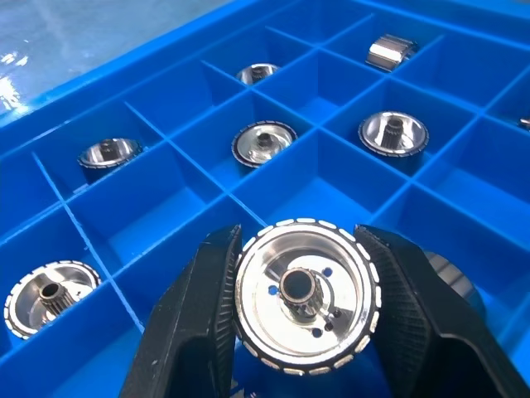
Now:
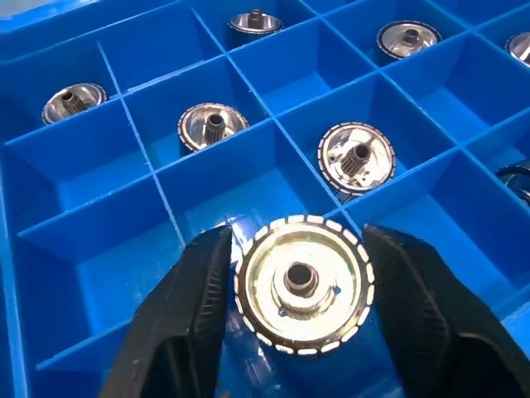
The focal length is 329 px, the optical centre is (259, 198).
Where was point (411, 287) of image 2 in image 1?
on the gripper
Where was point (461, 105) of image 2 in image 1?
[338, 192]
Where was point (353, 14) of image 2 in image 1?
[206, 126]
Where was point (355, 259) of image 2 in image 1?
moved
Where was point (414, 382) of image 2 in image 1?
on the gripper
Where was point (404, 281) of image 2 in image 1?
on the gripper
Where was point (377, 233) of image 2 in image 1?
on the gripper
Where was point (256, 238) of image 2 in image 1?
moved
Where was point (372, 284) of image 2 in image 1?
on the gripper
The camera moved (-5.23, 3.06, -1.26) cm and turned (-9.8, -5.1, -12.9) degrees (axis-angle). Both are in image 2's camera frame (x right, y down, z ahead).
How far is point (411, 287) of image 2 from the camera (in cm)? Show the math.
In image 1: it moves with the camera, so can't triangulate
Depth ≈ 7.4 cm
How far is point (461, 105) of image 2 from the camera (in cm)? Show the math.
In image 1: (338, 192)
Lens distortion: small
With the camera's turn undone = (338, 192) rotated by (9.8, 5.1, 12.9) degrees = (377, 157)
Parallax in x = 377 - 461 = -84 px
Pixels from centre = 377 - 259 = 118 px
Depth = (focal length · move right - pixels from centre · move ahead) / parallax = (329 · (-5.23) - 118 · (-1.26)) / (-84) = (-1720.67 - (-148.68)) / (-84) = -1571.99 / (-84) = 18.7 cm
